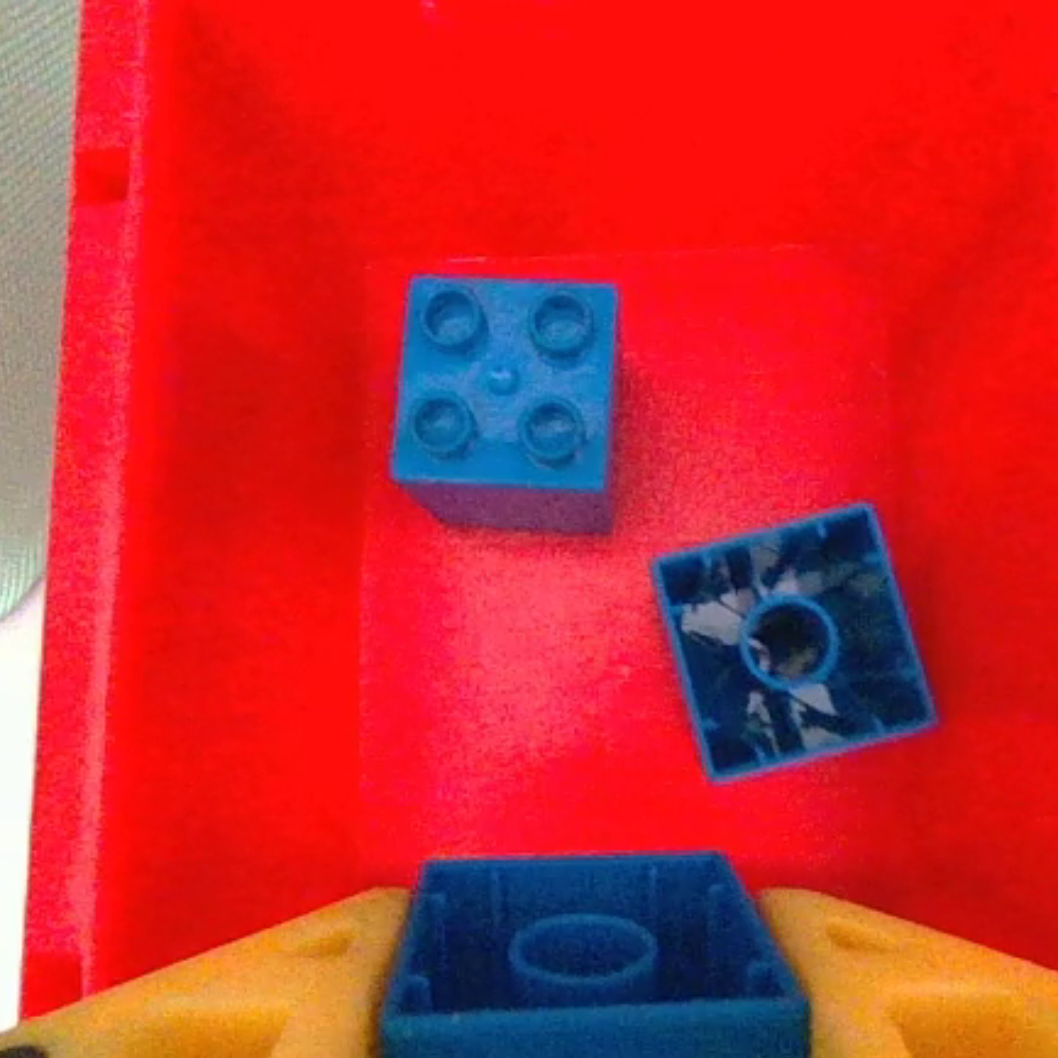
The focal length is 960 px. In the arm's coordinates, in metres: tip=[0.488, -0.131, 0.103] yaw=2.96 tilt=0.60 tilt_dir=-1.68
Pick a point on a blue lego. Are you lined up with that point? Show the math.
Blue lego: at (594, 1027)
Where the gripper would land, going straight down: (591, 942)
Error right in the image ≈ 0.002 m
Error up in the image ≈ -0.001 m
Image right, in the arm's axes = (cos(yaw), sin(yaw)) = (cos(2.96), sin(2.96)) = (-0.984, 0.181)
Image up, in the arm's axes = (-sin(yaw), cos(yaw)) = (-0.181, -0.984)
Move = error right · image right + error up · image up = 0.002 · (-0.984, 0.181) + (-0.001) · (-0.181, -0.984) = (-0.002, 0.001) m
New position = tip + move = (0.488, -0.131) + (-0.002, 0.001) = (0.486, -0.130) m
Distance to move = √((-0.002)² + 0.001²) = 0.002 m
Lined up (within 0.02 m)? 0.002 < 0.02, so yes
